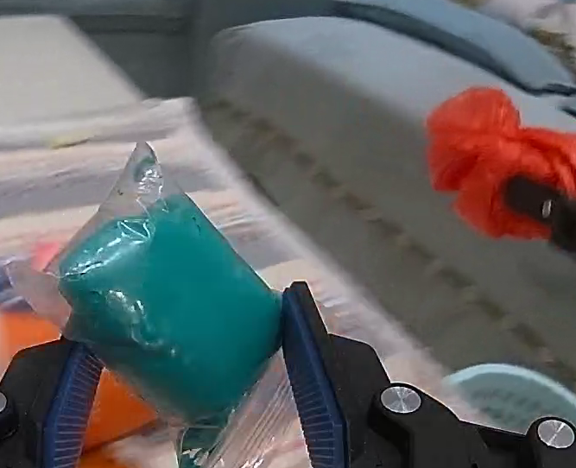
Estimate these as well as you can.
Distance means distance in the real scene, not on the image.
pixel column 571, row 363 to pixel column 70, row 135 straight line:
75.8 centimetres
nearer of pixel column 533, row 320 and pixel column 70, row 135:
pixel column 70, row 135
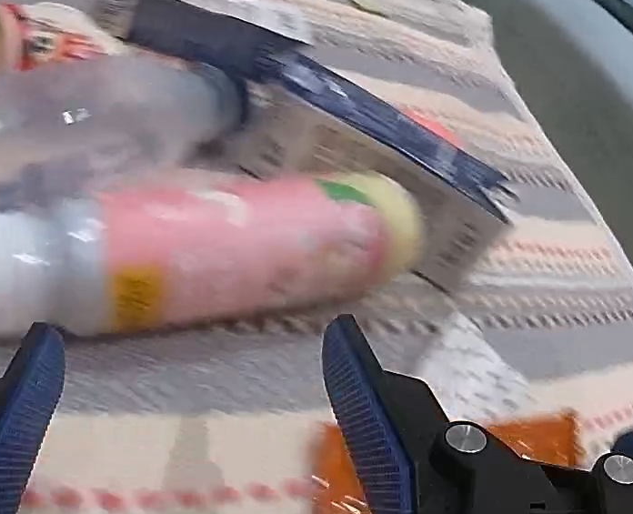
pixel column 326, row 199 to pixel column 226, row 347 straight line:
6.7 centimetres
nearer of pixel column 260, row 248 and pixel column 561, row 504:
pixel column 561, row 504
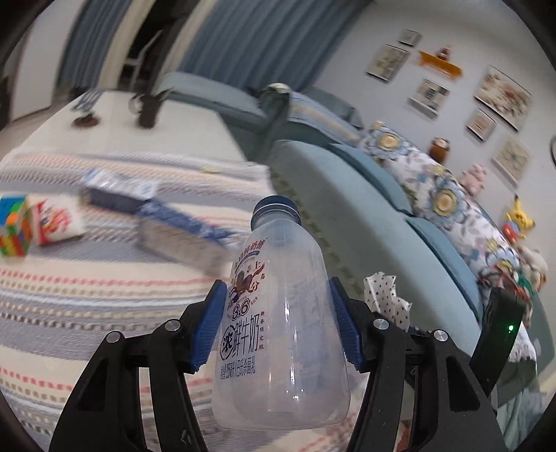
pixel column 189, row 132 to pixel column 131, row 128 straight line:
19.9 centimetres
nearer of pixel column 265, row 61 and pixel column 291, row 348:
pixel column 291, row 348
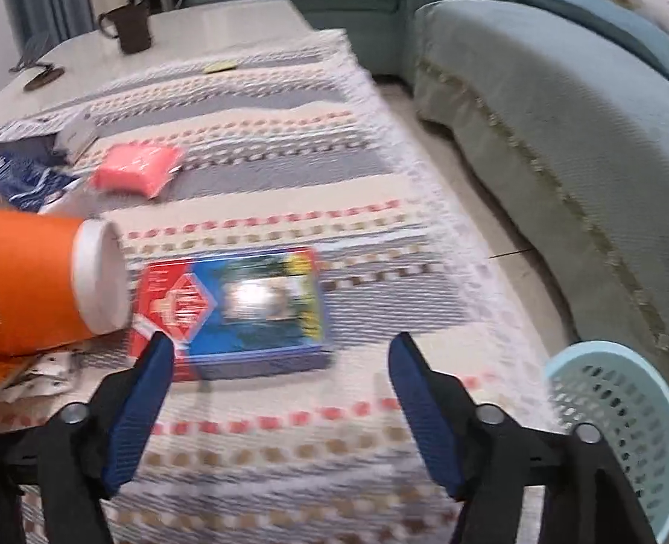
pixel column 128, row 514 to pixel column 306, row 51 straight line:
48.4 centimetres
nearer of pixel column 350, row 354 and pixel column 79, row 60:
pixel column 350, row 354
